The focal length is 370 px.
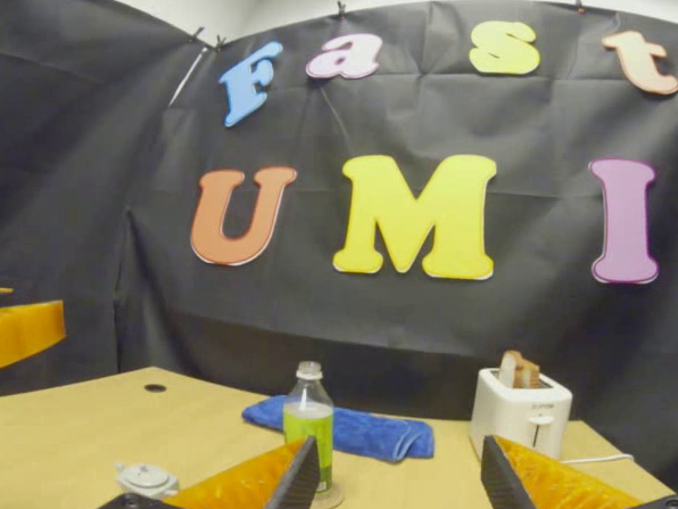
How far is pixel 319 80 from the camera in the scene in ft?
3.070

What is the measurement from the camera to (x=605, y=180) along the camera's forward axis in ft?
1.789

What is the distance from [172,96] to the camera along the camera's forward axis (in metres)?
1.157

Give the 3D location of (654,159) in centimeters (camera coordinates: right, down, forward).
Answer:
(61.0, -23.7, 50.3)

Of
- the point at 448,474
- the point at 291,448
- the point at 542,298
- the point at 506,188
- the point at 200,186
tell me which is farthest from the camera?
the point at 200,186

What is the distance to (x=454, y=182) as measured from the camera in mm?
716

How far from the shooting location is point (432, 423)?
66.2 centimetres

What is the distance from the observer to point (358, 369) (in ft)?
2.419

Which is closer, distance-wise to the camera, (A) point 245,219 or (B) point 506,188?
(B) point 506,188

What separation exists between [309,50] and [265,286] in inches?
32.25

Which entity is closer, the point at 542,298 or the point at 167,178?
the point at 542,298

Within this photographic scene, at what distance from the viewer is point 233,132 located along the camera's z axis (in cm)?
103.1

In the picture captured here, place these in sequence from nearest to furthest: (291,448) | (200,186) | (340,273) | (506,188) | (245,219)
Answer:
(291,448)
(506,188)
(340,273)
(245,219)
(200,186)

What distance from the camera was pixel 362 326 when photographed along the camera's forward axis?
29.34 inches

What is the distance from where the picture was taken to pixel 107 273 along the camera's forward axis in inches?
39.30

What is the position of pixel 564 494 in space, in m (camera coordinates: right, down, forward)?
(0.065, 0.083, 0.072)

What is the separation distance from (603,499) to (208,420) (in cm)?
70.0

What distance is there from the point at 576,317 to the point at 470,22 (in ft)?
2.961

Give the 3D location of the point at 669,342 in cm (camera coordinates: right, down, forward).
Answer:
(60.5, 17.7, 45.3)

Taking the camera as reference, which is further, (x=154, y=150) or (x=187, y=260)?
(x=154, y=150)

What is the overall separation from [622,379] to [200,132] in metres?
1.376

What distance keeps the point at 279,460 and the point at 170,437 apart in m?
0.549

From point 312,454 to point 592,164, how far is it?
2.400 ft
